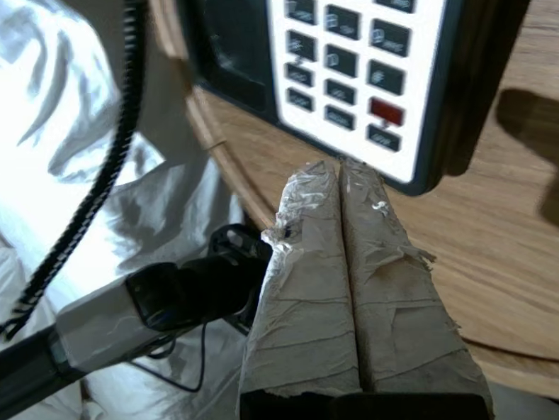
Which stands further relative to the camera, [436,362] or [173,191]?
[173,191]

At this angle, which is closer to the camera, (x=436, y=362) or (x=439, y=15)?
(x=436, y=362)

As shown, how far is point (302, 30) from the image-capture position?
0.175 m

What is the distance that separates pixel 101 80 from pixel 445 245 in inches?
19.89

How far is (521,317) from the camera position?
21.4 centimetres

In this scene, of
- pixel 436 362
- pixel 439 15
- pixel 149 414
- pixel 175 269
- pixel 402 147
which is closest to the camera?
pixel 436 362

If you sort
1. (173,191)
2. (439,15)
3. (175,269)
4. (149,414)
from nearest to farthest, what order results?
(439,15)
(175,269)
(173,191)
(149,414)

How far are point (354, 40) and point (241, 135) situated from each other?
14.4 centimetres

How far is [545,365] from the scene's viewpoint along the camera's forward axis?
0.214 m

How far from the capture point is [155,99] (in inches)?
25.37

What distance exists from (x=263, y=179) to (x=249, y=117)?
0.043 m

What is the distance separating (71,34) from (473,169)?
51.5cm

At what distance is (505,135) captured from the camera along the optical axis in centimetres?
17.9

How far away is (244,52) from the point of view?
206 mm

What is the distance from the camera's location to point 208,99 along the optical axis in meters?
0.293

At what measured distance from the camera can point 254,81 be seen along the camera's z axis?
8.36 inches

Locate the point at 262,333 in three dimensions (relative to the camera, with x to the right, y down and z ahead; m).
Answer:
(-0.003, 0.021, 0.078)

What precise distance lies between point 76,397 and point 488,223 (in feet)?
4.284

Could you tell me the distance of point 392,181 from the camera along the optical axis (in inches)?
7.38

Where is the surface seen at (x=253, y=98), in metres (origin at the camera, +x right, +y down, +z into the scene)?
(-0.013, -0.054, 0.219)

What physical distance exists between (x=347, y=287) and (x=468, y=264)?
160 millimetres

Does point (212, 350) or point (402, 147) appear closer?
point (402, 147)

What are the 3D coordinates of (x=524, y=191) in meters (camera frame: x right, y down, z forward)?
(0.101, -0.008, 0.186)
